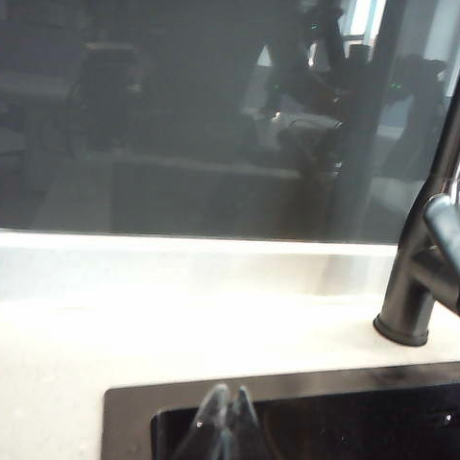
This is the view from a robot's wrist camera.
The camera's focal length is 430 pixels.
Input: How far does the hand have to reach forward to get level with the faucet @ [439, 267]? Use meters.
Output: 0.202
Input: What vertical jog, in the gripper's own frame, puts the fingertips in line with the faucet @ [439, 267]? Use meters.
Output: down: 0.098
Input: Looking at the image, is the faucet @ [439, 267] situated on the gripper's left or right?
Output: right
